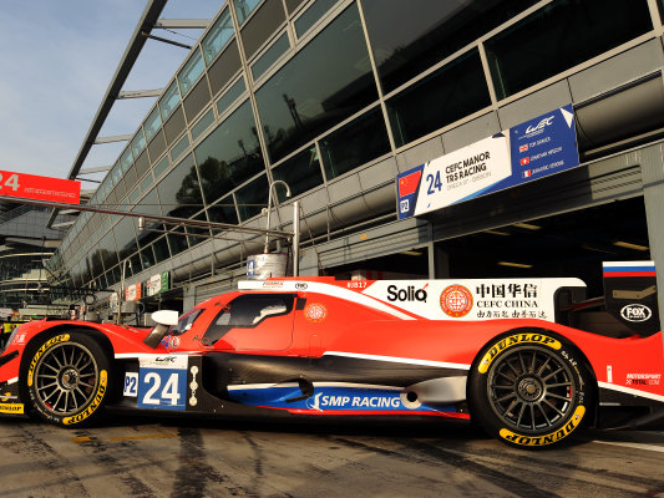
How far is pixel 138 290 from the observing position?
31.1 m

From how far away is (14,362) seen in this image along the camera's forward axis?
5307 mm

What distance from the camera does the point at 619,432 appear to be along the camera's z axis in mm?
5020

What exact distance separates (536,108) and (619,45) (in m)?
1.77

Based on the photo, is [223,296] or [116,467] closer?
[116,467]

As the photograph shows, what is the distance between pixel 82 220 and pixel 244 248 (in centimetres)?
3683

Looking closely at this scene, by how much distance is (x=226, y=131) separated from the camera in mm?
20800

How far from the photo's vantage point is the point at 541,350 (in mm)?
4321

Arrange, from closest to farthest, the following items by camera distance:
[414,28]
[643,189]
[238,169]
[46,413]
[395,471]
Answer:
[395,471]
[46,413]
[643,189]
[414,28]
[238,169]

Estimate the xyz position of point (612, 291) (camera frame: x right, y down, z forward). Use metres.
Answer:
(2.46, 0.38, 4.45)

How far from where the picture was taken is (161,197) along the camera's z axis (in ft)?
92.3

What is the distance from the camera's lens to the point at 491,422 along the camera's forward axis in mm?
4265

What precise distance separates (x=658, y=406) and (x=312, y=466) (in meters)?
2.92

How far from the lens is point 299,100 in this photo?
16.5 meters

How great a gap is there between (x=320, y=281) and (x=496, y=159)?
256 inches

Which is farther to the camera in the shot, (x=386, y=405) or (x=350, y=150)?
(x=350, y=150)

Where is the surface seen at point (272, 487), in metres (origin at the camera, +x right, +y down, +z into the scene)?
(-0.37, 1.48, 3.10)

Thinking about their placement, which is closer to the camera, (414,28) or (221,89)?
(414,28)

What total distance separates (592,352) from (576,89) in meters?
7.11

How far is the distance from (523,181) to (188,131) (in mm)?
18275

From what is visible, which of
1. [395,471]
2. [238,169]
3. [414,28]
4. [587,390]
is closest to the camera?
[395,471]

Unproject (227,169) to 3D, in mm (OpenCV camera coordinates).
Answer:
(-4444, -3354, 21143)

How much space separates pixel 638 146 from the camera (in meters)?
9.25
